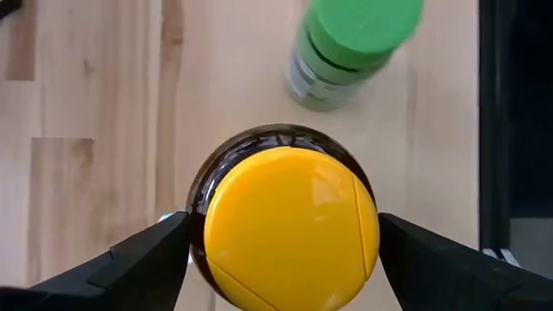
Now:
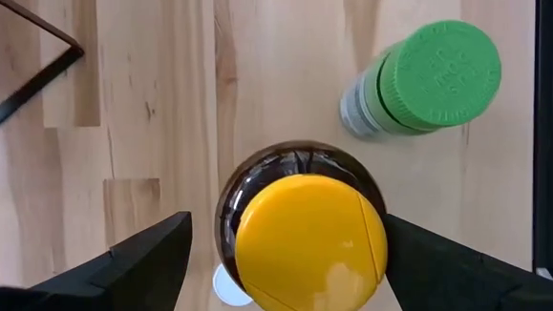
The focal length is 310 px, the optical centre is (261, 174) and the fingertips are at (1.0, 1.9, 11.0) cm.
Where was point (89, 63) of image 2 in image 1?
[27, 15]
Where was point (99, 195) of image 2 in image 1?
[26, 154]
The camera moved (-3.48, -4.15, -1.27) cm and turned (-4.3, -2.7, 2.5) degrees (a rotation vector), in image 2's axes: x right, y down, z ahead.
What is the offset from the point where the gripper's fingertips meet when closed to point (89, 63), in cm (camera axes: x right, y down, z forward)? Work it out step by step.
In image 1: (27, 15)
Lens distortion: small
With the camera's turn undone = (27, 15) rotated by (4.3, 2.7, -2.5) degrees = (33, 1)
Shift in y = 1 - 63 = -62 px
Pixels from centre = 1 - 174 = -173 px
Depth = (focal length * move down - pixels from centre * move ahead) / shift = (310 * (-4.15) - (-173) * (-1.27)) / (-62) = (-1286.5 - 219.71) / (-62) = -1506.21 / (-62) = 24.3 cm
Right of the camera ≈ -13.6 cm
Down from the camera ≈ -8.8 cm
Offset = (right, down, depth) - fingertips = (-13.6, -8.8, 24.3) - (1.0, 1.9, 11.0) = (-14.6, -10.7, 13.3) cm
Between the fingers? no
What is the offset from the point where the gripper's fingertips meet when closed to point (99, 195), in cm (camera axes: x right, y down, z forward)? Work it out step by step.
In image 1: (26, 154)
Lens distortion: small
With the camera's turn undone = (26, 154) rotated by (4.3, 2.7, -2.5) degrees = (46, 141)
Shift in y = 141 - 195 = -54 px
Pixels from centre = 141 - 174 = -33 px
Depth = (focal length * move down - pixels from centre * move ahead) / shift = (310 * (-4.15) - (-33) * (-1.27)) / (-54) = (-1286.5 - 41.91) / (-54) = -1328.41 / (-54) = 24.6 cm
Right of the camera = (x - centre x) * depth / focal length = (99 - 261) * 24.6 / 310 = -12.9 cm
Down from the camera = (y - centre y) * depth / focal length = (195 - 174) * 24.6 / 310 = 1.7 cm
Offset = (right, down, depth) - fingertips = (-12.9, 1.7, 24.6) - (1.0, 1.9, 11.0) = (-13.9, -0.2, 13.6) cm
Between the fingers? no
